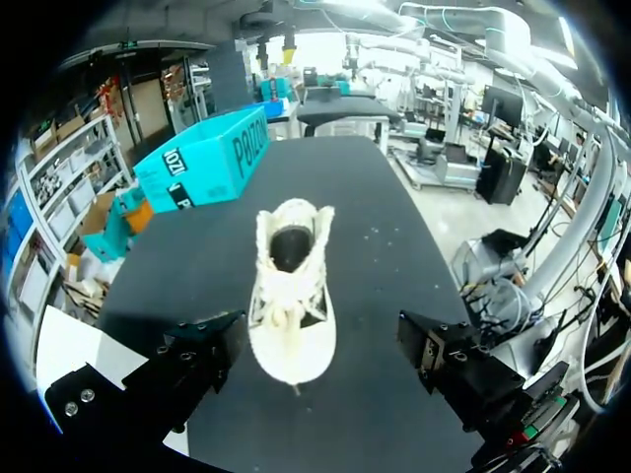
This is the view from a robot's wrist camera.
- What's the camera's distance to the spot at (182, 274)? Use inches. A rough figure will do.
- I'd estimate 12 inches.
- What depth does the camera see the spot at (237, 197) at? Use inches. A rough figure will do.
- Roughly 17 inches from the viewpoint.
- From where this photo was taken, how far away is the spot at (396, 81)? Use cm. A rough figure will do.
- 371 centimeters.
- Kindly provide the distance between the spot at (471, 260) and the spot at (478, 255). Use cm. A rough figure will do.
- The distance is about 5 centimeters.
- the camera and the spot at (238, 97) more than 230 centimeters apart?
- no
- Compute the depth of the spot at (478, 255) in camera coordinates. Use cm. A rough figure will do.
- Looks like 82 centimeters.
